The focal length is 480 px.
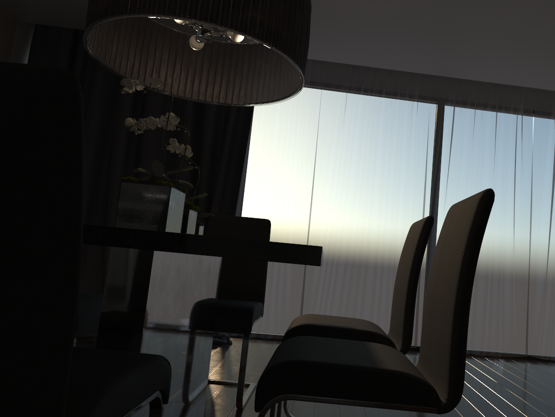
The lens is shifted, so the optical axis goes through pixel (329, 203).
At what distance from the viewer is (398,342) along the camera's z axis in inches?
76.2

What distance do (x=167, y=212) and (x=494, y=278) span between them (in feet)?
12.9

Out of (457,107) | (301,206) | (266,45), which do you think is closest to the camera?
(266,45)

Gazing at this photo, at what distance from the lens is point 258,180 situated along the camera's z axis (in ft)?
14.9

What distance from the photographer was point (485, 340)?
455 centimetres

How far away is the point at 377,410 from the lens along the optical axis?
97.7 inches

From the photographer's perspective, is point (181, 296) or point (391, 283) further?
point (391, 283)

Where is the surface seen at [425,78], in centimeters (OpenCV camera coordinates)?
(96, -126, 480)

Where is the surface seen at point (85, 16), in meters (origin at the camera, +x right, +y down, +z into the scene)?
(-1.95, -1.49, 3.81)

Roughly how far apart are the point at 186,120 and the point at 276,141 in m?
0.85

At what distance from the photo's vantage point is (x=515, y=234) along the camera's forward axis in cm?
474

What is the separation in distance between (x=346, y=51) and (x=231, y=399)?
283 cm

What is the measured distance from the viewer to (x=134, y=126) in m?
1.70

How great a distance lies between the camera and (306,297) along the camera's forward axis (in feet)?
14.5

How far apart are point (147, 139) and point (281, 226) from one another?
4.65ft

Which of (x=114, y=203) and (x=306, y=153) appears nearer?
(x=114, y=203)

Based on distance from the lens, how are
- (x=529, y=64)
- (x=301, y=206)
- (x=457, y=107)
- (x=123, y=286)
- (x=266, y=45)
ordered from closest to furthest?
(x=123, y=286) → (x=266, y=45) → (x=529, y=64) → (x=301, y=206) → (x=457, y=107)

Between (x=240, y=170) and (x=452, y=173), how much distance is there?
81.0 inches

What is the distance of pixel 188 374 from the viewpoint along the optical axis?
70.0 inches

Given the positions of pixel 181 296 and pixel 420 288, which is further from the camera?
pixel 420 288

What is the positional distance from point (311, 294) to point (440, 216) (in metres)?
1.44

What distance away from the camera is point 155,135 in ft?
13.9

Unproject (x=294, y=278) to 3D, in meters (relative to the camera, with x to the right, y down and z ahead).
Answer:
(-0.34, 0.70, 4.44)
